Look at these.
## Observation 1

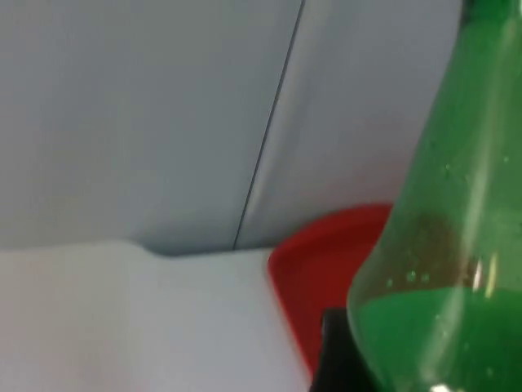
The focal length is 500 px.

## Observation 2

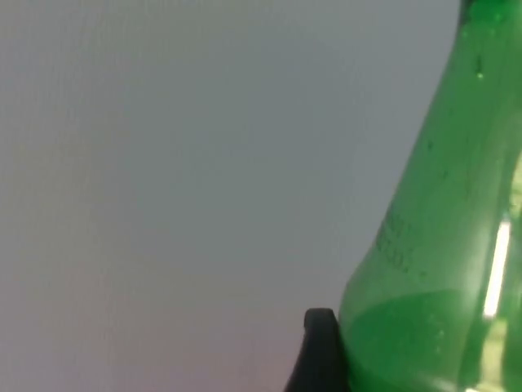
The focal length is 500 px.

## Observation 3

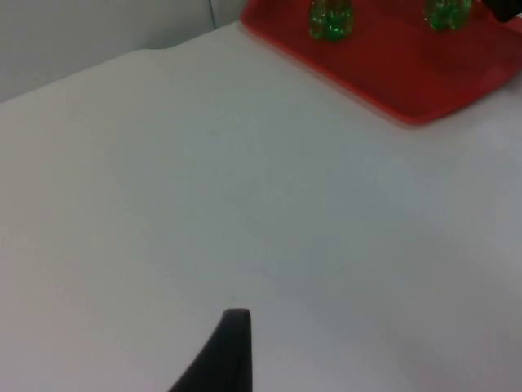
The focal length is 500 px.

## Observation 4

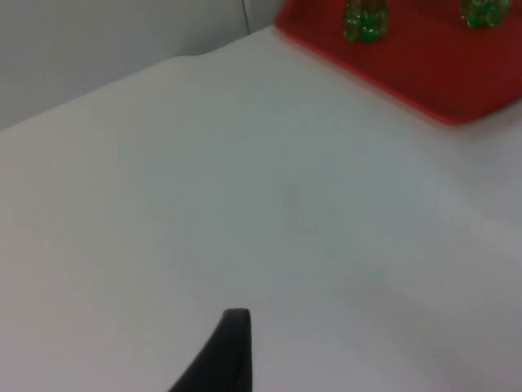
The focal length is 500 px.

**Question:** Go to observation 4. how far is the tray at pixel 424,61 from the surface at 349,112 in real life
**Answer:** 12.9 centimeters

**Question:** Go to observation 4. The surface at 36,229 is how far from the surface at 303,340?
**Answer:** 32.9 centimeters

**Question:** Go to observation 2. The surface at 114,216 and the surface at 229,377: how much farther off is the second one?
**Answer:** 5.8 centimeters

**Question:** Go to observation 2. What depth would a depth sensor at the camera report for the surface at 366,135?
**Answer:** 30.1 centimeters

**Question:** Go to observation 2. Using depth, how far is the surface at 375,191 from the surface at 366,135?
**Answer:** 3.8 centimeters

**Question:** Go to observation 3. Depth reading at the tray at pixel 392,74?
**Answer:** 63.1 centimeters

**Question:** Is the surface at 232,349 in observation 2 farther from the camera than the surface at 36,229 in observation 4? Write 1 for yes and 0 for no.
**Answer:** 0

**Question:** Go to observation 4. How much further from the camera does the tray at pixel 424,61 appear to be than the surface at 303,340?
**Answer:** 21.7 centimeters

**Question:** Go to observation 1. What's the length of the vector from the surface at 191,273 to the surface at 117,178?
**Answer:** 14.0 centimeters

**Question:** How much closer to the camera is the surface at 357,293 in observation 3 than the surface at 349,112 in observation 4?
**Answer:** 16.4 centimeters

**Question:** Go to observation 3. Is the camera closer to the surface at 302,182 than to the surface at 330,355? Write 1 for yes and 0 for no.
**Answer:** 0

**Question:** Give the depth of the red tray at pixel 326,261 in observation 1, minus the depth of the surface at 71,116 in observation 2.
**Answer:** 39.6 centimeters

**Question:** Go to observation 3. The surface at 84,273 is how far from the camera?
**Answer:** 48.4 centimeters

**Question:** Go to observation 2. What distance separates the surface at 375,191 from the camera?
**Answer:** 31.7 centimeters

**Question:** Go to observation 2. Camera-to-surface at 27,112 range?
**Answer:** 17.5 centimeters

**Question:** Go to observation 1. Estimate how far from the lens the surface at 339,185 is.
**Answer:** 55.8 centimeters

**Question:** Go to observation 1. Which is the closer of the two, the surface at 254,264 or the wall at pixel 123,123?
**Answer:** the wall at pixel 123,123

